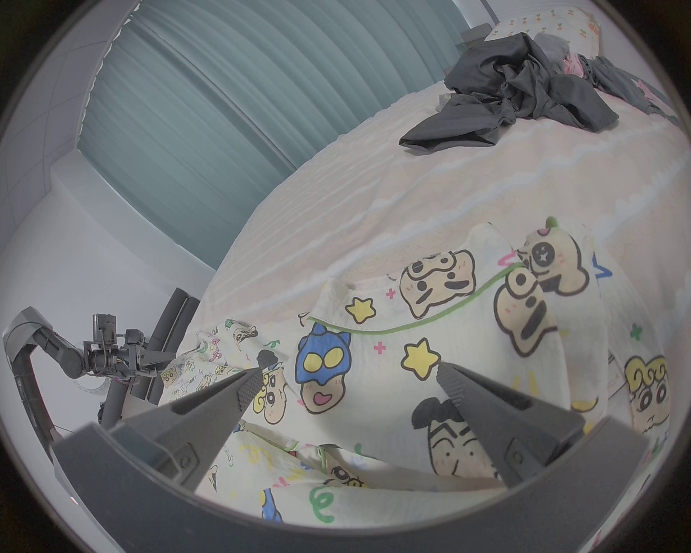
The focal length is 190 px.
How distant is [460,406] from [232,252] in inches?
36.10

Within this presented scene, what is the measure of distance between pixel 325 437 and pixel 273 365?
0.07 meters

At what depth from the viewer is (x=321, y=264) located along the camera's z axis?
220mm

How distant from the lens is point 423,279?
0.11 meters

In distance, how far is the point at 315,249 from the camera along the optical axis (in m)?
0.26

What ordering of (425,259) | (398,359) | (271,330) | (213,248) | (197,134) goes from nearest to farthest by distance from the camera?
(398,359)
(425,259)
(271,330)
(197,134)
(213,248)

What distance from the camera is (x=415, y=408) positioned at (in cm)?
8.0

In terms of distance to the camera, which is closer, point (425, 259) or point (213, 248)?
point (425, 259)

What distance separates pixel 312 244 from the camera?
0.27 metres

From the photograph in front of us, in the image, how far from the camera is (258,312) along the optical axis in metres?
0.26

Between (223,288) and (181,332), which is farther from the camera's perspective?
(181,332)

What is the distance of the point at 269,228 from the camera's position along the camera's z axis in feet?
1.75

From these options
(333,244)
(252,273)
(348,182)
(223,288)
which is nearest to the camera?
(333,244)

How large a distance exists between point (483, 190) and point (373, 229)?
0.372 feet

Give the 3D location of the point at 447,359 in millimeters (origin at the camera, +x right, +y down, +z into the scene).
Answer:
(52, 41, 82)

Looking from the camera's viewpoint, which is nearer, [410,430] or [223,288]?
[410,430]

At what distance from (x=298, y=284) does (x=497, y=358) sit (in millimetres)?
207

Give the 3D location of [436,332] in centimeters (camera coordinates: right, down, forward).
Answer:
(4.9, 3.0, 9.3)

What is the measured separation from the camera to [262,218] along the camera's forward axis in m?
0.74

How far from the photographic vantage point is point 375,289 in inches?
5.60

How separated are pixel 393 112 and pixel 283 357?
853 mm

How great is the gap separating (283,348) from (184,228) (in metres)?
2.25

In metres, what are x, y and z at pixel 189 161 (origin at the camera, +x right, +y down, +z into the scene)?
(-1.306, -0.970, 1.114)
